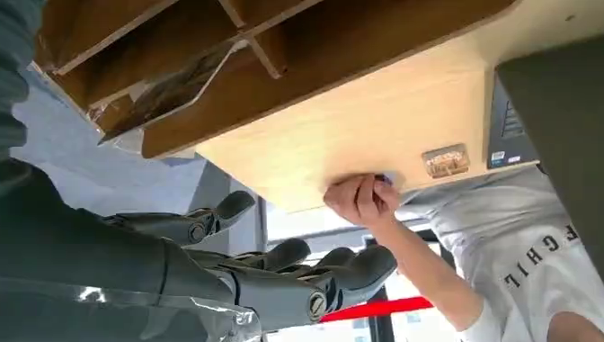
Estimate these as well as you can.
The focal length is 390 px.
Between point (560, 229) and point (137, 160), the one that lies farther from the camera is point (137, 160).
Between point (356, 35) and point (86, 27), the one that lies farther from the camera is point (86, 27).
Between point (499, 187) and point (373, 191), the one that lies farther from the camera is point (499, 187).
